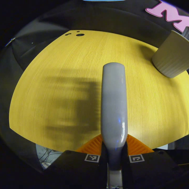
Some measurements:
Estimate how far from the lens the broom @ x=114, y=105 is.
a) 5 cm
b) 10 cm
b)
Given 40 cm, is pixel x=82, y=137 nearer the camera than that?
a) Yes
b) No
a)
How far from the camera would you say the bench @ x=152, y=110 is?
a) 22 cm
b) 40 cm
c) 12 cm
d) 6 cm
a)
